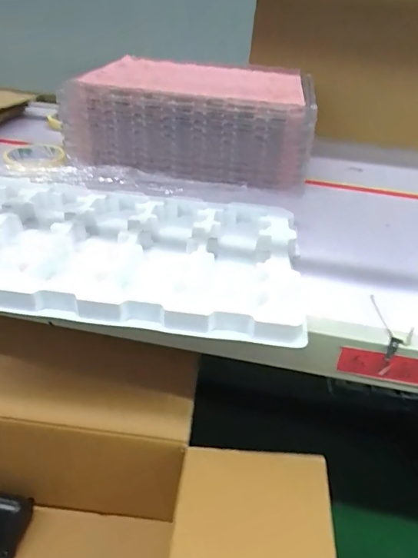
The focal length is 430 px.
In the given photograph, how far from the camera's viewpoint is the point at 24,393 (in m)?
0.549

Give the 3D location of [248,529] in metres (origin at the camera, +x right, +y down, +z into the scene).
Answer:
(0.040, 0.252, 0.438)

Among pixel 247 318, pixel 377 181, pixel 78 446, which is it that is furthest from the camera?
pixel 377 181

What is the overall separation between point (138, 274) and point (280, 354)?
0.160 meters

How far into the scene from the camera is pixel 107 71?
2.293 ft

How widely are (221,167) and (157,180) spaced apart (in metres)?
0.096

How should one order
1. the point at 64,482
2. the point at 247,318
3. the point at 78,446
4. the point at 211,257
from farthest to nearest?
the point at 64,482, the point at 78,446, the point at 211,257, the point at 247,318

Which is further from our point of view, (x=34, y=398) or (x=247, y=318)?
(x=34, y=398)

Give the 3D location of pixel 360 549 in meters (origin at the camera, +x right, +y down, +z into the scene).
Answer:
(0.225, 0.401, 0.645)

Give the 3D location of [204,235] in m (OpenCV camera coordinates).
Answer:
(-0.006, -0.048, 0.483)

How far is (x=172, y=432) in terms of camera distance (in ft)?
1.685

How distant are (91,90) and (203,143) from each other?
0.553 ft

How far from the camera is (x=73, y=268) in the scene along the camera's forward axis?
0.440 meters

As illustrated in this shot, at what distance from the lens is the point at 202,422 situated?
905 millimetres

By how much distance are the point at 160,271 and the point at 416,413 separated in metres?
0.681

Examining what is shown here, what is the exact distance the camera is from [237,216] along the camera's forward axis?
55.4cm

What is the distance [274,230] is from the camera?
499 mm

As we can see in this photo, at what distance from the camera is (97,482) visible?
0.583 m

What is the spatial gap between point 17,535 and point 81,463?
0.483 feet

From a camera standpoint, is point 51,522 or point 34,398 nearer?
point 34,398

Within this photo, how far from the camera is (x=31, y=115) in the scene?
35.85 inches

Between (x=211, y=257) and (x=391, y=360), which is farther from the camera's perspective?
(x=211, y=257)

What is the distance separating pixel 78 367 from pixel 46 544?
0.281 meters
